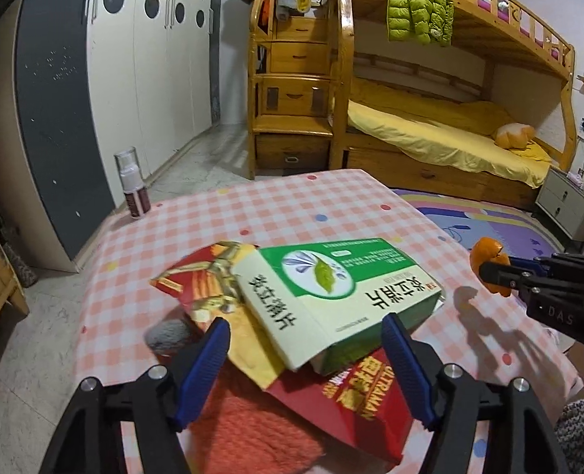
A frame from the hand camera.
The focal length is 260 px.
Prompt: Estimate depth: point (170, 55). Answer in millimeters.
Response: I'd say 1229 mm.

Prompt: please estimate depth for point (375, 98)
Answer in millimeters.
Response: I'd say 1876 mm.

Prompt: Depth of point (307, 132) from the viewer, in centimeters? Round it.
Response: 125 cm from the camera.

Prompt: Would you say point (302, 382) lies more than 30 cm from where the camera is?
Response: No

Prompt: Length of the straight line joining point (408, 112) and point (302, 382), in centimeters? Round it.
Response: Around 223 cm, point to point.

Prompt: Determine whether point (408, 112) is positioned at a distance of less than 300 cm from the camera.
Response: Yes

